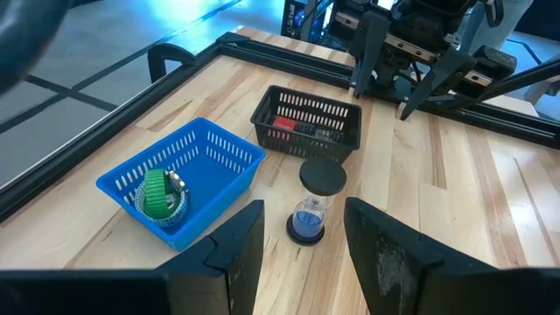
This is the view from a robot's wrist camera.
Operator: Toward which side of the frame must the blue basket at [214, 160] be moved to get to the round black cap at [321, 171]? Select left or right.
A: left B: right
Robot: B
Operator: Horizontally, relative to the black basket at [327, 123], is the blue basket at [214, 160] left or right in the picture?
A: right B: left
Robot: B
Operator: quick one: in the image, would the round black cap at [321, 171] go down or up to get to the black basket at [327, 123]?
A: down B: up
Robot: B
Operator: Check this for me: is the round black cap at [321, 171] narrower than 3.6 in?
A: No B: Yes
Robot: B
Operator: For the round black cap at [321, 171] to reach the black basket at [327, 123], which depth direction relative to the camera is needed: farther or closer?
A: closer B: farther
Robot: B
